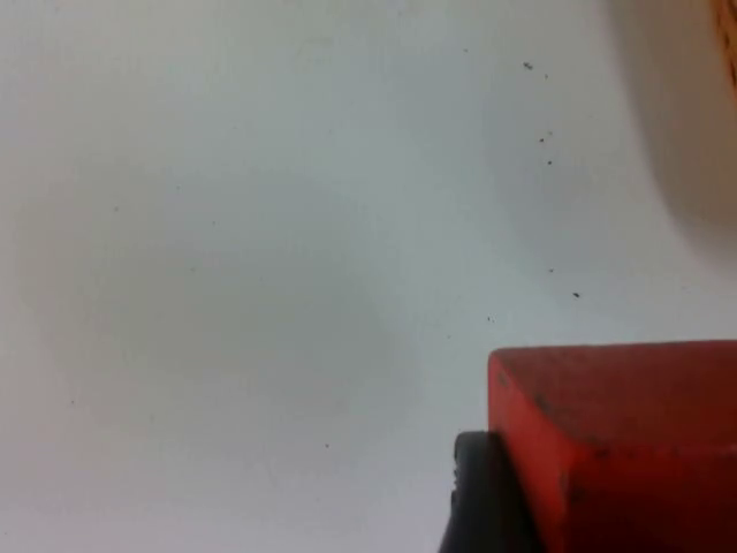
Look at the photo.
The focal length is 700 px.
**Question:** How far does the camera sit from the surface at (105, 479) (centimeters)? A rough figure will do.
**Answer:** It's roughly 27 cm from the lens.

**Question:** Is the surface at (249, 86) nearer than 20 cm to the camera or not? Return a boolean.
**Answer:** false

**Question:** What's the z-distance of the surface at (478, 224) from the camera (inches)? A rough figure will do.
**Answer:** Maybe 11 in.

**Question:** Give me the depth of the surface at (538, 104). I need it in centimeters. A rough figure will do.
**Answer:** 29 cm or so.

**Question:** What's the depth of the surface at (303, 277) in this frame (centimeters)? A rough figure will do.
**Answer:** 28 cm or so.

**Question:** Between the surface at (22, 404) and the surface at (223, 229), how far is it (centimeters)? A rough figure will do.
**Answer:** Around 10 cm, point to point.

